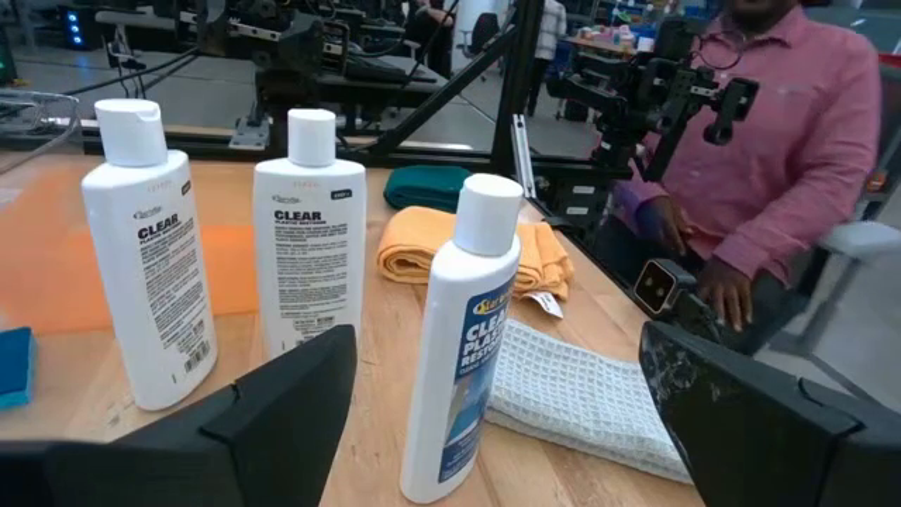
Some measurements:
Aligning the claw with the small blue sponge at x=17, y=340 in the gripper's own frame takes 28.9 cm left and 9.2 cm down.
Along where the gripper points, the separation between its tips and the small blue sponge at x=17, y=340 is 15.4 cm.
